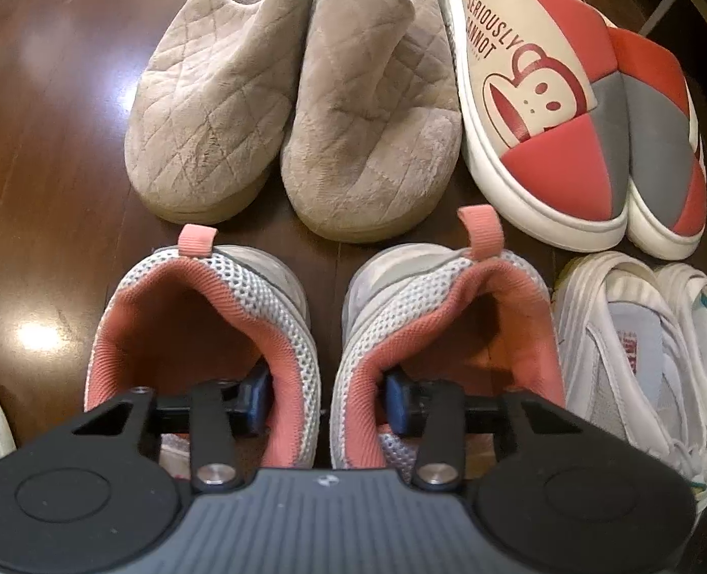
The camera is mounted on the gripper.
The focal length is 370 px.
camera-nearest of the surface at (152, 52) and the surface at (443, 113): surface at (443, 113)
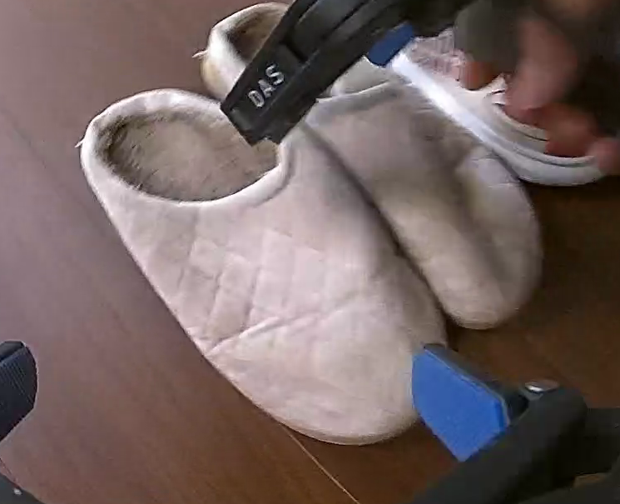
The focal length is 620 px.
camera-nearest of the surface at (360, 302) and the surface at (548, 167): surface at (360, 302)
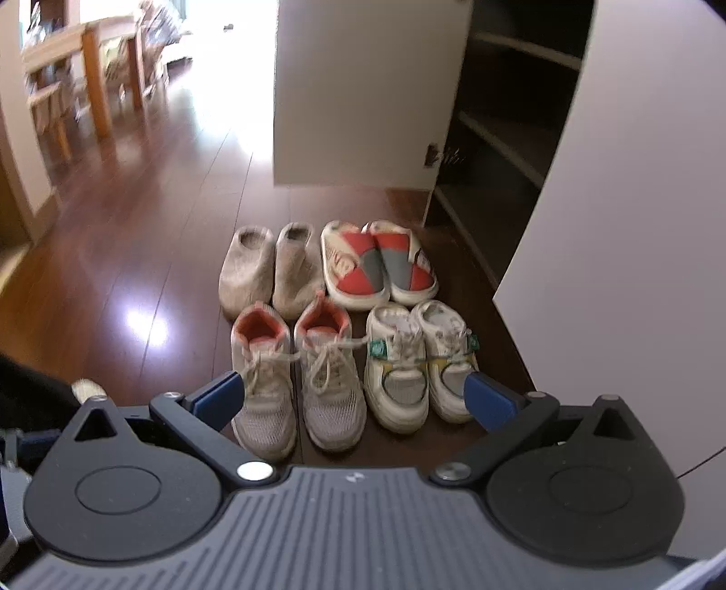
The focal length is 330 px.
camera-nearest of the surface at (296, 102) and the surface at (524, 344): surface at (524, 344)
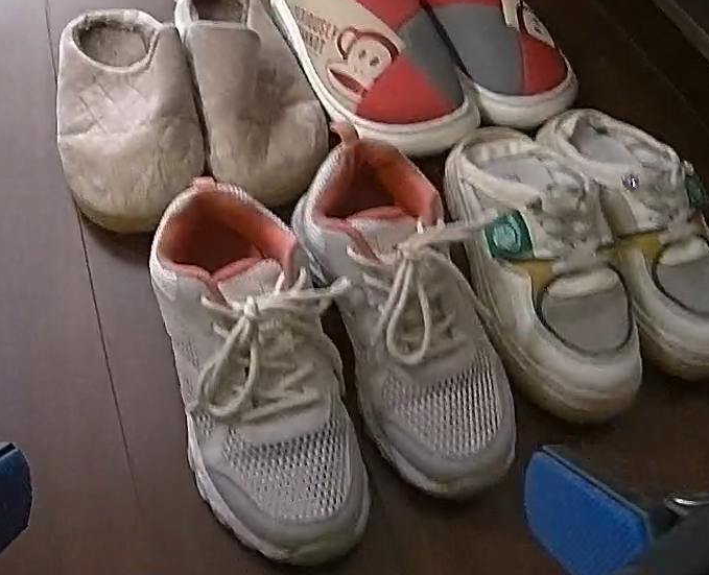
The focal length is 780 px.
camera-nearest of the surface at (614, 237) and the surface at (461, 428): surface at (461, 428)
